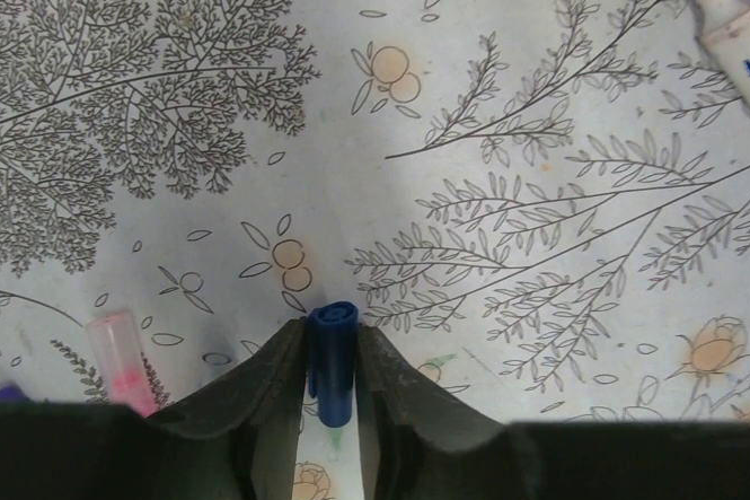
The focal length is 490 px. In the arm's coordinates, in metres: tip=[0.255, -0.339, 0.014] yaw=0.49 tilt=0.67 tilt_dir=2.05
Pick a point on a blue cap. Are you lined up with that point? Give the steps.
Blue cap: at (333, 321)
Going straight down, the gripper lands at: (326, 337)
Error right in the picture ≈ 0.002 m
Error up in the picture ≈ 0.008 m
Picture right, in the arm's axes = (cos(yaw), sin(yaw)) = (cos(0.49), sin(0.49)) = (0.882, 0.471)
Picture up, in the arm's axes = (-sin(yaw), cos(yaw)) = (-0.471, 0.882)
Move = error right * picture right + error up * picture up = 0.002 * (0.882, 0.471) + 0.008 * (-0.471, 0.882) = (-0.002, 0.008) m
Target = tip + move = (0.255, -0.339) + (-0.002, 0.008) = (0.253, -0.331) m
Length of the move = sqrt((-0.002)^2 + 0.008^2) = 0.008 m
Lined up (within 0.02 m)? 0.008 < 0.02, so yes
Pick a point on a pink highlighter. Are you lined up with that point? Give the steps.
Pink highlighter: at (114, 338)
Going straight down, the gripper lands at: (326, 337)
Error right in the picture ≈ -0.066 m
Error up in the picture ≈ 0.000 m
Picture right, in the arm's axes = (cos(yaw), sin(yaw)) = (cos(0.49), sin(0.49)) = (0.882, 0.471)
Picture up, in the arm's axes = (-sin(yaw), cos(yaw)) = (-0.471, 0.882)
Move = error right * picture right + error up * picture up = -0.066 * (0.882, 0.471) + 0.000 * (-0.471, 0.882) = (-0.058, -0.031) m
Target = tip + move = (0.255, -0.339) + (-0.058, -0.031) = (0.197, -0.370) m
Length of the move = sqrt((-0.058)^2 + (-0.031)^2) = 0.066 m
Lined up (within 0.02 m)? 0.066 >= 0.02, so no
